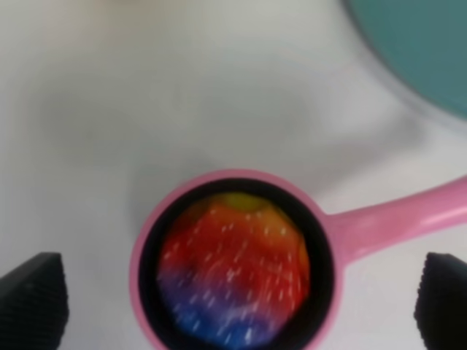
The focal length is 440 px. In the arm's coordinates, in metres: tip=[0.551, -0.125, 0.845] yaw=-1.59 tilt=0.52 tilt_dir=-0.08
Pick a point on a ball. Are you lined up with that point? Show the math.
Ball: pixel (233, 270)
Spot straight below the gripper: (240, 275)
Offset right in the picture ~ -0.003 m
Offset up in the picture ~ 0.002 m
Picture right, in the arm's axes = (cos(yaw), sin(yaw)) = (cos(-1.59), sin(-1.59)) = (-0.019, -1.000)
Picture up, in the arm's axes = (-sin(yaw), cos(yaw)) = (1.000, -0.019)
Move = offset right * picture right + offset up * picture up = -0.003 * (-0.019, -1.000) + 0.002 * (1.000, -0.019) = (0.002, 0.003) m
Target = tip + move = (0.551, -0.125) + (0.002, 0.003) = (0.553, -0.122) m
Length of the move = sqrt(0.002**2 + 0.003**2) = 0.004 m
Lined up (within 0.02 m)? 0.004 < 0.02, so yes
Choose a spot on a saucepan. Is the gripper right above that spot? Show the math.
Saucepan: pixel (394, 227)
Spot straight below the gripper: (240, 275)
Offset right in the picture ~ 0.060 m
Offset up in the picture ~ 0.018 m
Picture right, in the arm's axes = (cos(yaw), sin(yaw)) = (cos(-1.59), sin(-1.59)) = (-0.019, -1.000)
Picture up, in the arm's axes = (-sin(yaw), cos(yaw)) = (1.000, -0.019)
Move = offset right * picture right + offset up * picture up = 0.060 * (-0.019, -1.000) + 0.018 * (1.000, -0.019) = (0.017, -0.060) m
Target = tip + move = (0.551, -0.125) + (0.017, -0.060) = (0.568, -0.185) m
Length of the move = sqrt(0.017**2 + (-0.060)**2) = 0.062 m
Lined up (within 0.02 m)? 0.062 >= 0.02, so no
